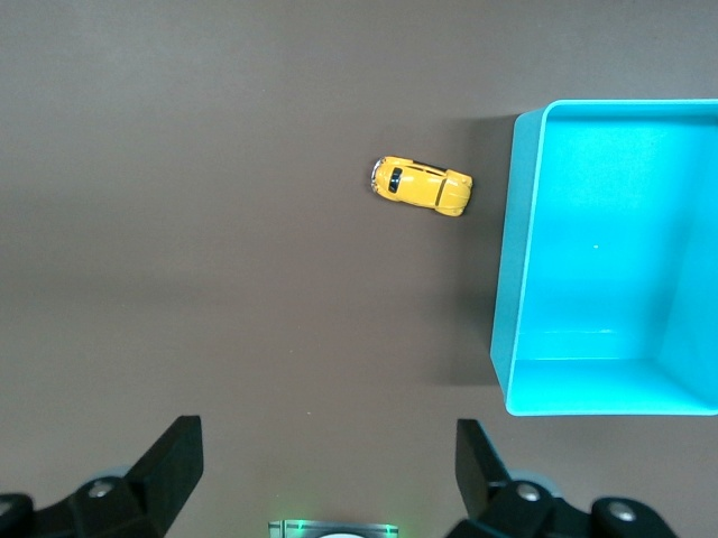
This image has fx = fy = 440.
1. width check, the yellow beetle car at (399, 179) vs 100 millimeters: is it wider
No
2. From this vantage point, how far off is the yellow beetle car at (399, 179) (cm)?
Around 45.3 centimeters
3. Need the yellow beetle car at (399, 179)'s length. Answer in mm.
Around 108 millimeters
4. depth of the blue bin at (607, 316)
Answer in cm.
Around 53.7 centimeters
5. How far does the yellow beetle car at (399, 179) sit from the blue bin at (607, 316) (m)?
Around 0.318 meters
